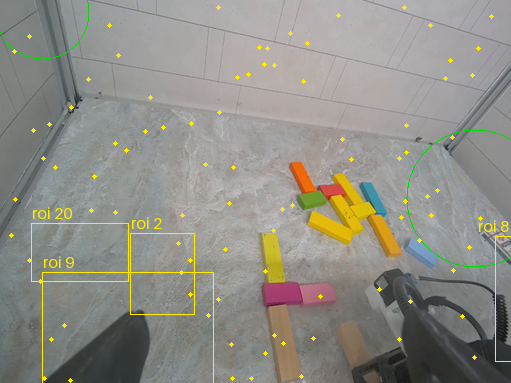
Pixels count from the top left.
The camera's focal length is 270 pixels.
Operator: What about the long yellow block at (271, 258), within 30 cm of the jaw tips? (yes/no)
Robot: no
